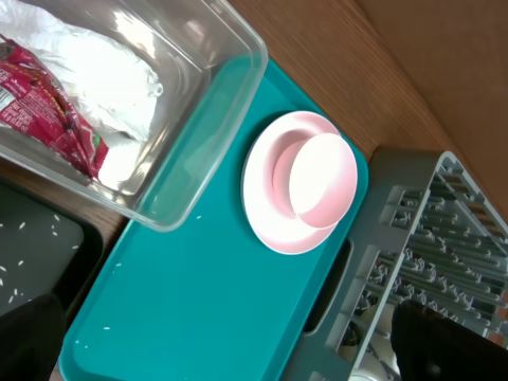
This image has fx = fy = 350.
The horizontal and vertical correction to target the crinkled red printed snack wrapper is 15 cm left and 3 cm up.
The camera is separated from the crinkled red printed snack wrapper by 25 cm.
